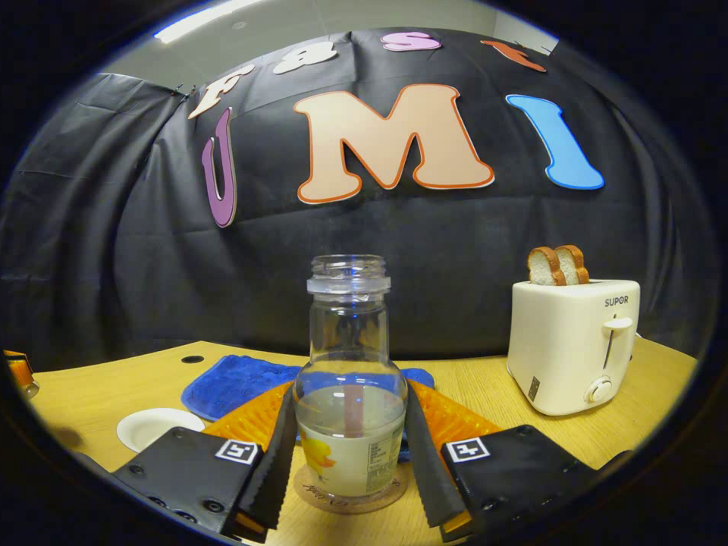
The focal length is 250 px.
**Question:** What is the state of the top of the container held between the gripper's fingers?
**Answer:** Open, with no cap

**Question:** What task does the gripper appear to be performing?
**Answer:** Grasping a bottle

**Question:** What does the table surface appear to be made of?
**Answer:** The table surface appears to be made of light-coloured wood or a wood-effect laminate.

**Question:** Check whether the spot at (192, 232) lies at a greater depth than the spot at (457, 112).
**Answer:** Yes.

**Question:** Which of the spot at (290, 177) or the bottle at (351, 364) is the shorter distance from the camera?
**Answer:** The bottle at (351, 364).

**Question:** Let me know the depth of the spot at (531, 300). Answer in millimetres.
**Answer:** 258 mm.

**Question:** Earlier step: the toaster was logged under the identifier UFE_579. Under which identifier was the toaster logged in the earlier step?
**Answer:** UFE_579

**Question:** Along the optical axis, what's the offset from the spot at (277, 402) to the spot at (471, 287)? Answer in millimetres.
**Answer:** 292 mm.

